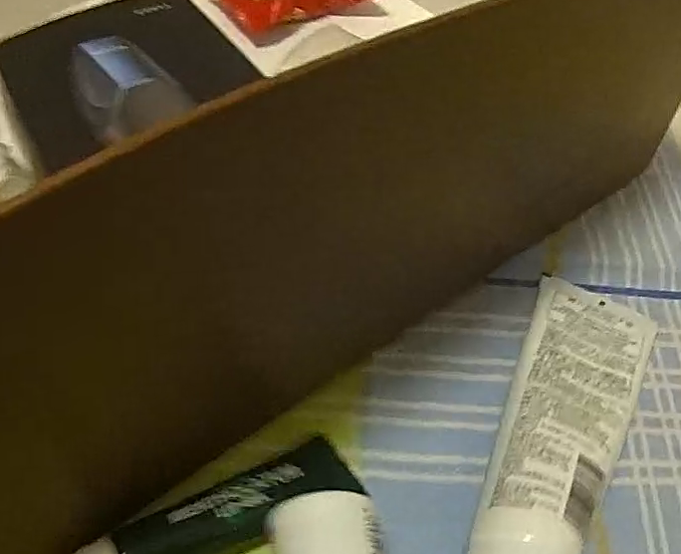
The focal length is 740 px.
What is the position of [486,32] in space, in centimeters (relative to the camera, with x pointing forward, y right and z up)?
(14.0, 2.9, 4.9)

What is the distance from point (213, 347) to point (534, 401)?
3.72 inches

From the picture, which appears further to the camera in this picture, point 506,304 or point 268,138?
point 506,304

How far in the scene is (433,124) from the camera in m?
0.152

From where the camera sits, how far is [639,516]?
0.195 meters

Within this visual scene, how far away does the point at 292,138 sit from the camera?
0.124 metres

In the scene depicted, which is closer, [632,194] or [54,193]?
[54,193]

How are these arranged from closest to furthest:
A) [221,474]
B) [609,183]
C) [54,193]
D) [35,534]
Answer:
1. [54,193]
2. [35,534]
3. [221,474]
4. [609,183]

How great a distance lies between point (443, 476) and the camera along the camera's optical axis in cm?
20.0

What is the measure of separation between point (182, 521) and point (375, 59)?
0.117 m

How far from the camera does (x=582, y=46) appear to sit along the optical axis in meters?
0.173

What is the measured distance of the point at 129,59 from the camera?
234mm

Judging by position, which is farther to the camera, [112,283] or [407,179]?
[407,179]

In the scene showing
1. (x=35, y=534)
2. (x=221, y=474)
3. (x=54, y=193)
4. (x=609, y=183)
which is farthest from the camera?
(x=609, y=183)

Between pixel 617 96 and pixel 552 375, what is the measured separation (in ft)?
0.287

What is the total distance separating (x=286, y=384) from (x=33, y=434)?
3.08 inches

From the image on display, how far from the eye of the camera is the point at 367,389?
0.217 m

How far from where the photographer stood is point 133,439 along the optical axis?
0.514ft

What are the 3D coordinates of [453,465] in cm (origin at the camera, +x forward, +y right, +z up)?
(20.3, 3.2, -5.2)

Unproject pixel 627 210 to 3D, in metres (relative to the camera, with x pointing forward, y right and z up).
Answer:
(0.277, 0.112, 0.029)

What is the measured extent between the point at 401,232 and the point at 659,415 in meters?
0.110

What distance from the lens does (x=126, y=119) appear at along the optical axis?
0.214m
